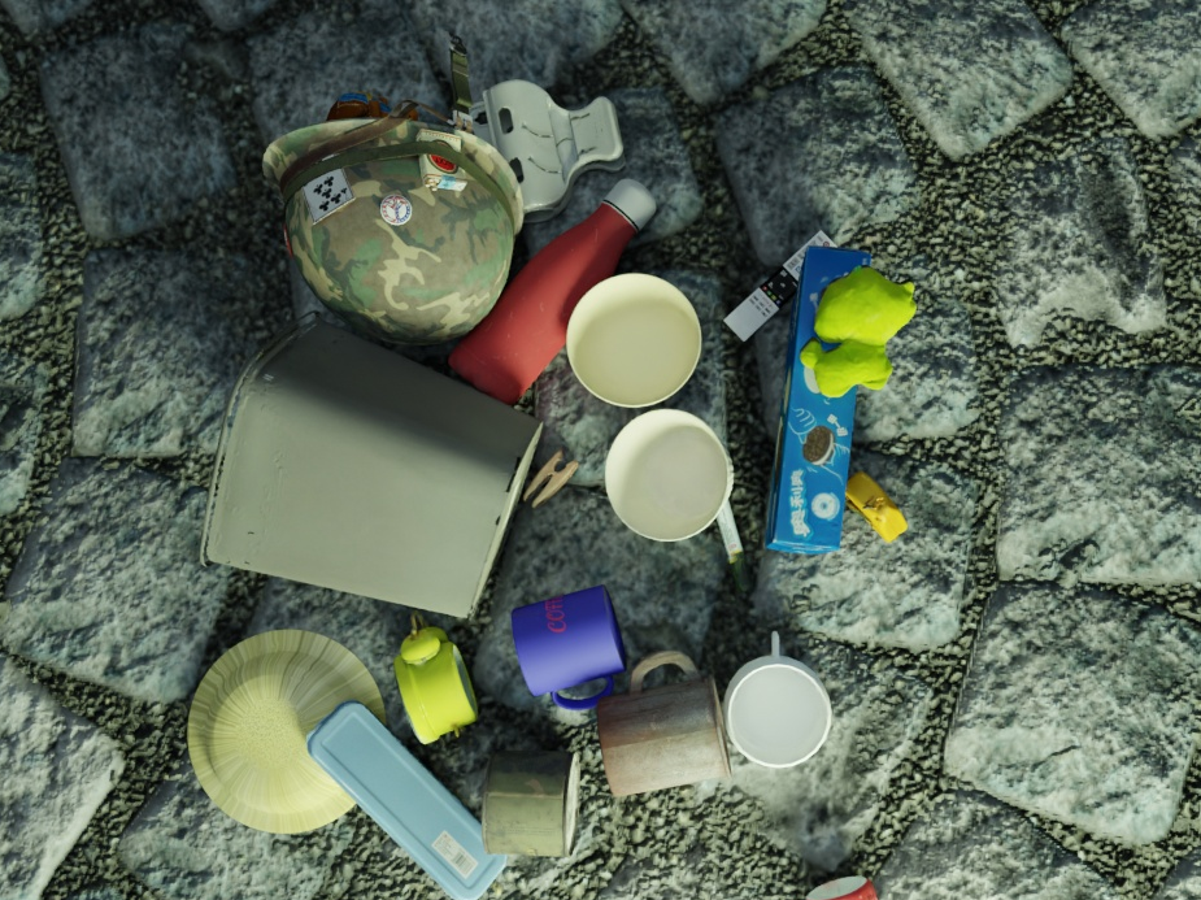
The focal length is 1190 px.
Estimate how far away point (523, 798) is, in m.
1.002
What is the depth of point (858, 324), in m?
0.876
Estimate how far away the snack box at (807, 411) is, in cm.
100.5
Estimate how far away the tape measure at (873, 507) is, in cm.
106.2
